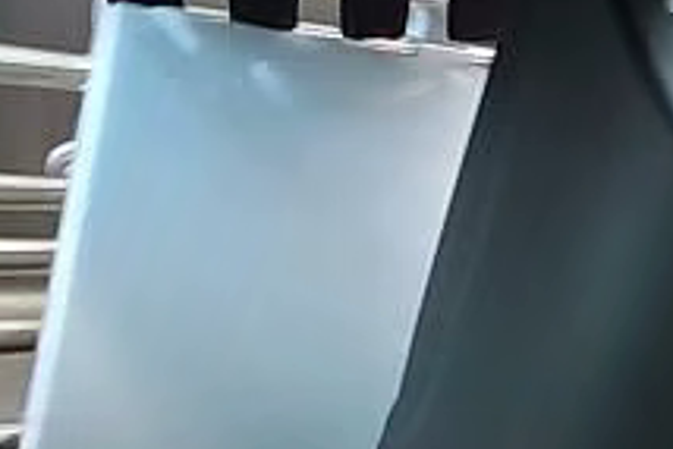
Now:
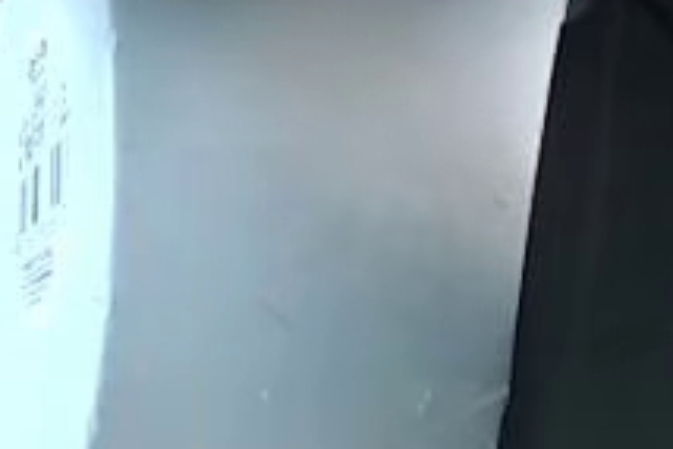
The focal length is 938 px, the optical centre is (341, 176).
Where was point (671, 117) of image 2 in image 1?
moved
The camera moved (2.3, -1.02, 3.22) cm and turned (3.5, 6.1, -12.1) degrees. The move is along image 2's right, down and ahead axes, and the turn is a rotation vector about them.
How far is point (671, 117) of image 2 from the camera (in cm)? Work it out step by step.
In image 1: it moved, so can't triangulate
Depth by eye ≈ 5.3 cm
